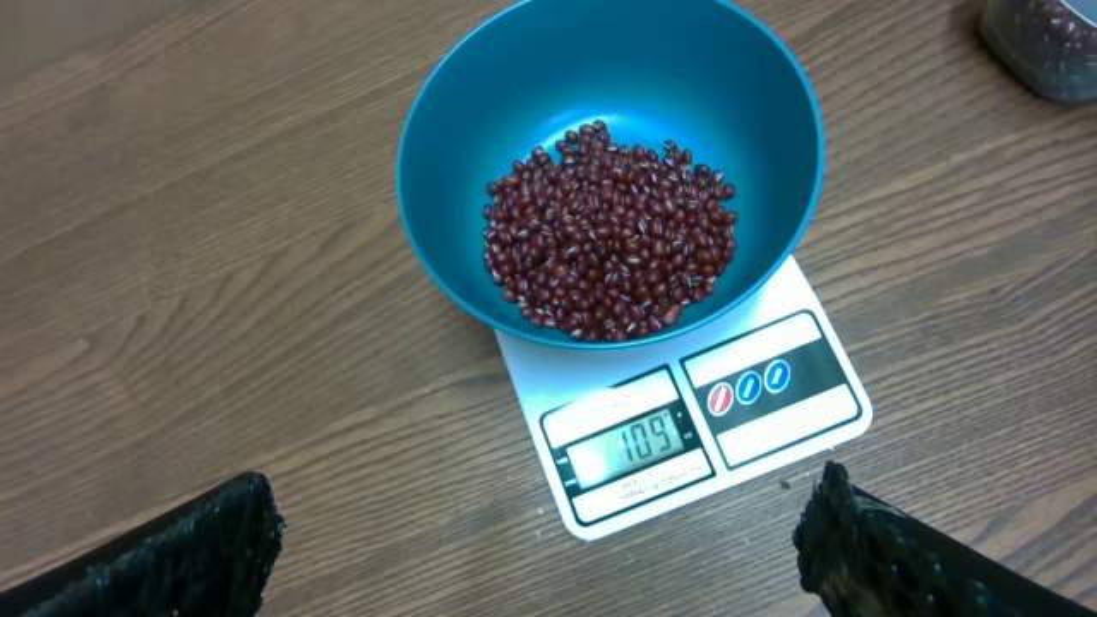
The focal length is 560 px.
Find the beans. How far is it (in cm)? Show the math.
Location: (611, 223)
Endpoints: (491, 202), (723, 270)
Size in the image = sqrt((723 - 491)^2 + (270 - 202)^2) = 242 px
True size ≈ 11.8 cm
Depth = focal length * true size / size in the image = 560 * 11.8 / 242 = 27.3 cm
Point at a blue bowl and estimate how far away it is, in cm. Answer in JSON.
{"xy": [444, 155], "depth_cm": 25.9}
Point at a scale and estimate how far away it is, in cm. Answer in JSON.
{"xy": [773, 386], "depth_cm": 26.2}
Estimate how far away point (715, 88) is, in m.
0.262
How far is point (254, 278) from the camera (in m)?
0.346
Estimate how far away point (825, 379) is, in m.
0.260
